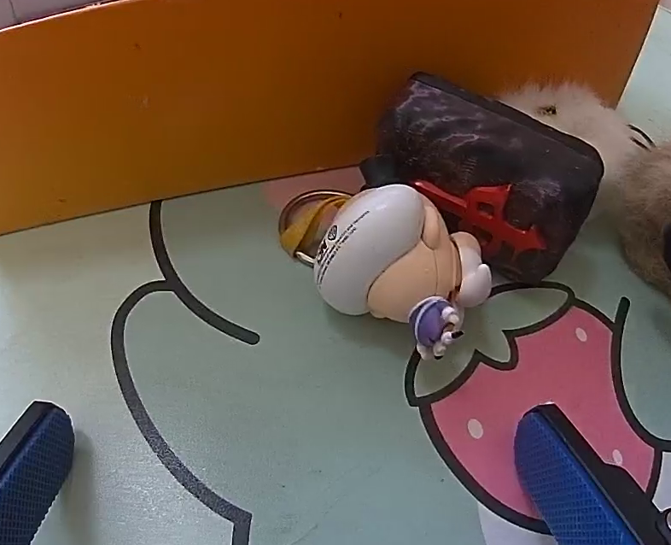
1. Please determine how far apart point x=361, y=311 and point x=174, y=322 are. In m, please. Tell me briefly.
Around 0.049 meters, point to point.
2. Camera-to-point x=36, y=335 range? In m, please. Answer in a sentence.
That's 0.126 meters.
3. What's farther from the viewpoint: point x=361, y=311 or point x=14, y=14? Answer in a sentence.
Point x=14, y=14 lies farther out.
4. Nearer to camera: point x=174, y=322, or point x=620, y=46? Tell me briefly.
Point x=174, y=322, by the look of it.
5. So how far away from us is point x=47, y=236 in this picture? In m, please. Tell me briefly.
Roughly 0.146 meters from the viewpoint.
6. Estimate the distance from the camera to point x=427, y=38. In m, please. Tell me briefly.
About 0.135 meters from the camera.
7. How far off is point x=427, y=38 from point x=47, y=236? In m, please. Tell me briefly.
Best guess: 0.129 meters.
